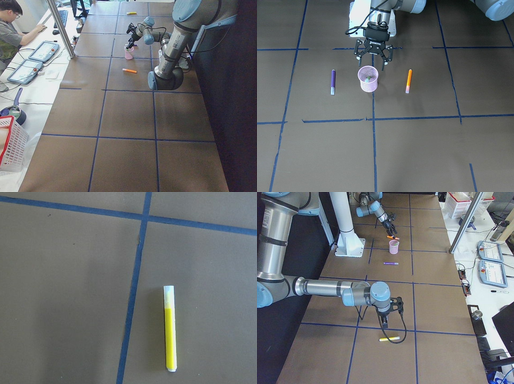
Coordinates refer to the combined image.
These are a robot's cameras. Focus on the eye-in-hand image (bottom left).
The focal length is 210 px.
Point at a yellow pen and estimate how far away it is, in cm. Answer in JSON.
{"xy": [170, 331], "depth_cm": 32.7}
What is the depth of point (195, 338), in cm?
33.3
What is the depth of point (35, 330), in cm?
34.7
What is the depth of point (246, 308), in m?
0.33
